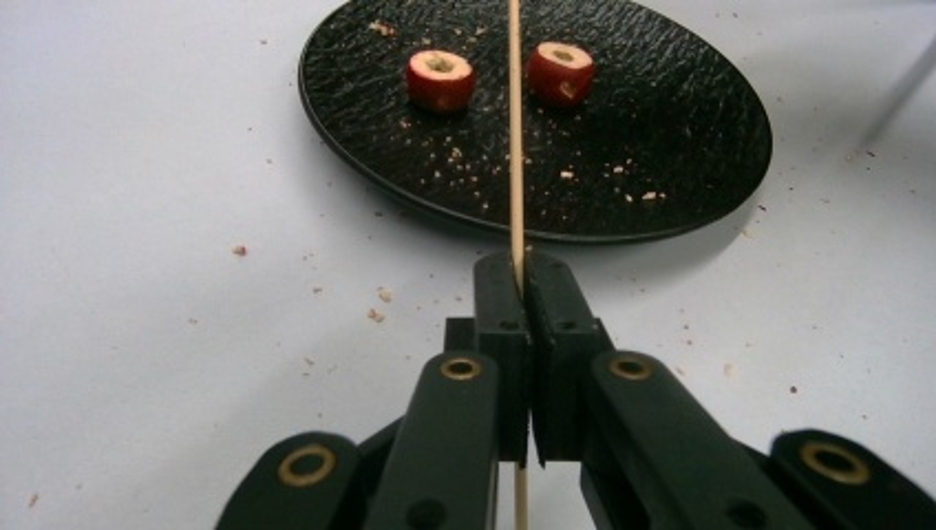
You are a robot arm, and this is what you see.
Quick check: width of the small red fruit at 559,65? Around 0.029 m
